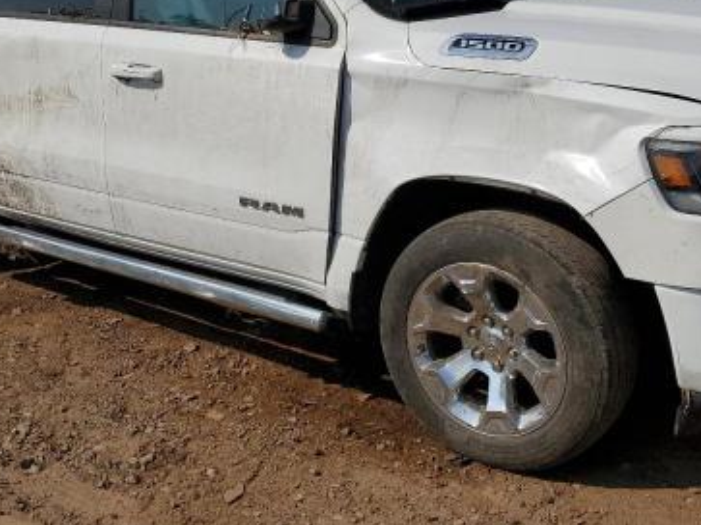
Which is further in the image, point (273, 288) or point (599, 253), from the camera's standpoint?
point (273, 288)

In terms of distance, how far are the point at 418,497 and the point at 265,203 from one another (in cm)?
115

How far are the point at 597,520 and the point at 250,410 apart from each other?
1.40 m

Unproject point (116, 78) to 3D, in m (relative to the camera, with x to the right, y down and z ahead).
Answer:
(-0.92, -0.73, 3.98)

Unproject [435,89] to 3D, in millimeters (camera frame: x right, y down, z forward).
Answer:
(270, -549, 3209)

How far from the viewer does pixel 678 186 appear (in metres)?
2.79

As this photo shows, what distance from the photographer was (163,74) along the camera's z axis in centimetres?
382

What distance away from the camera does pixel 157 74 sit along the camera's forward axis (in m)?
3.84

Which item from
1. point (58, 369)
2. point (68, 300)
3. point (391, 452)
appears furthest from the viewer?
point (68, 300)

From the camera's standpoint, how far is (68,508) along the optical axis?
329 cm

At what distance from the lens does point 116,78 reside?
3.98m

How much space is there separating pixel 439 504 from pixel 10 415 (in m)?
1.74

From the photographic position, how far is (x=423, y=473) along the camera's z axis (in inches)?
136

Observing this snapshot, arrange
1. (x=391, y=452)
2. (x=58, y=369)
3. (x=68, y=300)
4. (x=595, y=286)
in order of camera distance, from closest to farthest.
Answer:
1. (x=595, y=286)
2. (x=391, y=452)
3. (x=58, y=369)
4. (x=68, y=300)

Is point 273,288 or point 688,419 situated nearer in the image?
point 688,419

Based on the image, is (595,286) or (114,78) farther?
(114,78)

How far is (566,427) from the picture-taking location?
317 centimetres

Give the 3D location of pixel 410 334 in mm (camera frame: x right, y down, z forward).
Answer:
(201, 242, 3442)

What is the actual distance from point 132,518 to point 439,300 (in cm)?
119

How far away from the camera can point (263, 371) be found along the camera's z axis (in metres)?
4.27

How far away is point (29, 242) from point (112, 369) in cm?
78

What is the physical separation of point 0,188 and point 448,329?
242cm

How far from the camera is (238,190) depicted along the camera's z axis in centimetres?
372
